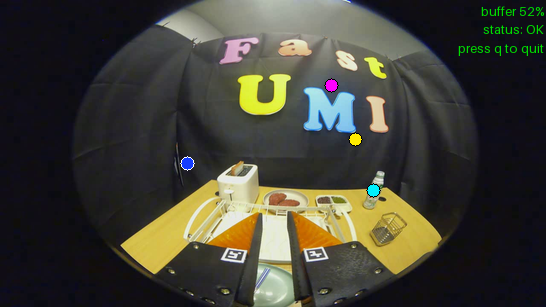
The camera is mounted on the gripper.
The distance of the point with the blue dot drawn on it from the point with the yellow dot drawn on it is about 45.6in.
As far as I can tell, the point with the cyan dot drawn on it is 19.1in from the camera.
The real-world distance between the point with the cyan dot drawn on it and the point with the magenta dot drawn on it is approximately 29.9in.
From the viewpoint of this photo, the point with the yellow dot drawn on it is 32.1in away.
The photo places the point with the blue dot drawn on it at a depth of 32.8in.
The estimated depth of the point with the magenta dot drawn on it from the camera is 29.6in.
